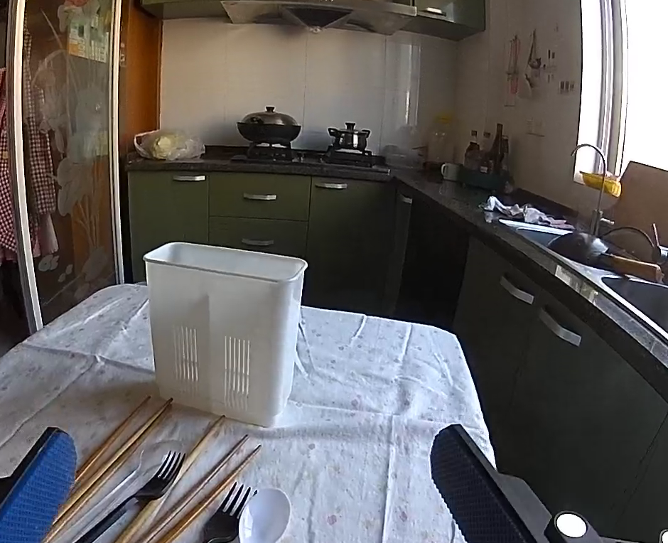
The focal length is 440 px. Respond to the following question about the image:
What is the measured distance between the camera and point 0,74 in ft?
3.69

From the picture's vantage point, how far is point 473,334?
1124 millimetres

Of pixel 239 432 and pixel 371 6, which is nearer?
pixel 239 432

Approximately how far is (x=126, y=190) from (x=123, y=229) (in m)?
0.19

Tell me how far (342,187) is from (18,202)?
1.38 m

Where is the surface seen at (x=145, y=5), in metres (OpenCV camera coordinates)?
(-0.875, -1.400, 1.794)

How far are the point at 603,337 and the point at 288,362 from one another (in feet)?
1.69

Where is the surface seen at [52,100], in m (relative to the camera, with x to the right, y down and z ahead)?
(-0.919, -0.620, 1.192)

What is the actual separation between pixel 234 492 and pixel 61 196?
1423 mm

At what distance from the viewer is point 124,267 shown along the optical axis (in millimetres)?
1998

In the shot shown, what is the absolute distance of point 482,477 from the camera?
89 mm

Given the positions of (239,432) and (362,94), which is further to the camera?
(362,94)

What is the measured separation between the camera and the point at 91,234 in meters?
1.62

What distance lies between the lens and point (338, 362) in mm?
545

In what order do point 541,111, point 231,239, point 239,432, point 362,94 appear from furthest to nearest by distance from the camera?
point 362,94, point 231,239, point 541,111, point 239,432

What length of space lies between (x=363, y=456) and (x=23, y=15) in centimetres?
138.8

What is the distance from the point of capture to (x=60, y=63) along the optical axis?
1.20 m

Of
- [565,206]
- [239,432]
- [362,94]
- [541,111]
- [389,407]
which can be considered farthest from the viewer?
[362,94]

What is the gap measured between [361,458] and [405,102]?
2414 millimetres

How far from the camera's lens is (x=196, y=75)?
2.26 meters

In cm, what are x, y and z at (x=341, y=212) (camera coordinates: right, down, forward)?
(3.9, -27.6, 206.4)

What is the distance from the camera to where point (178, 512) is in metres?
0.29

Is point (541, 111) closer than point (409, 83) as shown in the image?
Yes
